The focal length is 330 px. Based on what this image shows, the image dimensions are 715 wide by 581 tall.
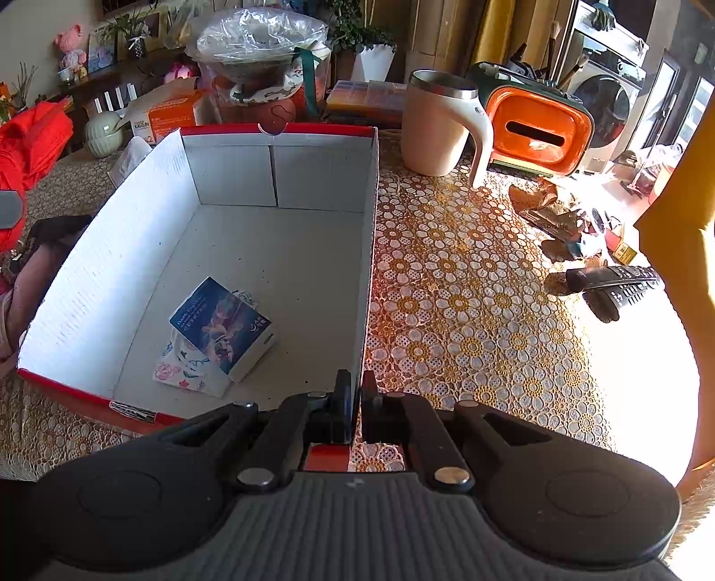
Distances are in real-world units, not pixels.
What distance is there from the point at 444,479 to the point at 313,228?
1.003 feet

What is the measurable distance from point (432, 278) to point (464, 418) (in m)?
0.248

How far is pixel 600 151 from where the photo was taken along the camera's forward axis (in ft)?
4.781

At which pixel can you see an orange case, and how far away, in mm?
(539,130), 380 mm

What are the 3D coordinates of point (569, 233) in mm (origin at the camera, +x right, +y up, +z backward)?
(275, 83, -359)

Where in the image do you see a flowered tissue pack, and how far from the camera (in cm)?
(183, 371), 23.4 cm

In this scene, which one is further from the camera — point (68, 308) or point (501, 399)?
point (501, 399)

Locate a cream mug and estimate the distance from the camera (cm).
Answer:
[436,130], 35.7 cm

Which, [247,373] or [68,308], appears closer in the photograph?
[68,308]

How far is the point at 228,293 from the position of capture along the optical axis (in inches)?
9.63

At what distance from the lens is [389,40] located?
1240 mm

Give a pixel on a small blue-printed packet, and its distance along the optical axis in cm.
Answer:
(224,329), 22.7 cm

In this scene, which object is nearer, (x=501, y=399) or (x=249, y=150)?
(x=501, y=399)

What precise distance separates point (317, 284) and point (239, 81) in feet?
1.142

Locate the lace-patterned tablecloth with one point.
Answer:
(469, 313)

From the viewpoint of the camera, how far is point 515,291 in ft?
1.019

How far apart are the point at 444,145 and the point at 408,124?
0.177 feet

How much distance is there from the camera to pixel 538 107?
353mm

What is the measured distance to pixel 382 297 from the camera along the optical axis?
0.297 metres

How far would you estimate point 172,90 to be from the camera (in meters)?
0.409

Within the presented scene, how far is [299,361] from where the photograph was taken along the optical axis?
0.250 meters

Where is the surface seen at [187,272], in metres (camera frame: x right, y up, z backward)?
(-0.161, 0.025, -0.294)
